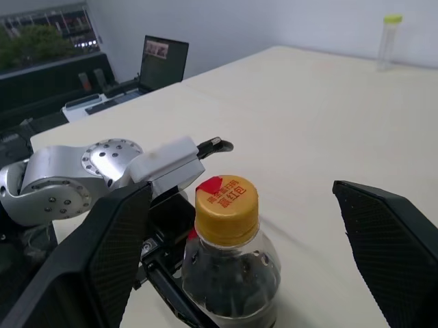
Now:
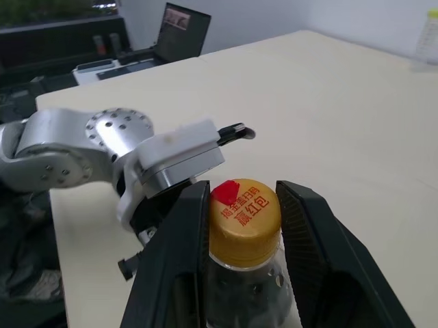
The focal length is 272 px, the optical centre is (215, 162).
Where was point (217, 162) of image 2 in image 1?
[199, 171]
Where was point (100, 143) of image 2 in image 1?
[96, 172]
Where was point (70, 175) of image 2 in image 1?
[71, 204]
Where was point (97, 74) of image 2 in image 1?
[86, 110]
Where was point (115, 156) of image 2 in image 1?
[110, 180]
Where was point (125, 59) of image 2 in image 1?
[111, 92]
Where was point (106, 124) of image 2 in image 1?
[100, 154]
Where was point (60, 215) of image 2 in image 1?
hidden
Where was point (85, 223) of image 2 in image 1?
hidden
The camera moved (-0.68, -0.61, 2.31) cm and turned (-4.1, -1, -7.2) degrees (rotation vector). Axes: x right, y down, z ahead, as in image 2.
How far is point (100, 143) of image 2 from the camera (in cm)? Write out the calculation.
In image 1: (96, 172)
Lens distortion: small
With the camera's turn undone = (96, 172) rotated by (4.1, 1, 7.2) degrees = (102, 138)
Disparity in y = 138 - 143 = -5 px, too small to triangulate
Depth ≈ 21.8 cm
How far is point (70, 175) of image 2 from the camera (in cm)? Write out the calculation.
In image 1: (71, 204)
Lens distortion: small
With the camera's turn undone = (71, 204) rotated by (4.1, 1, 7.2) degrees = (75, 166)
Disparity in y = 166 - 175 = -9 px, too small to triangulate
Depth ≈ 22.2 cm
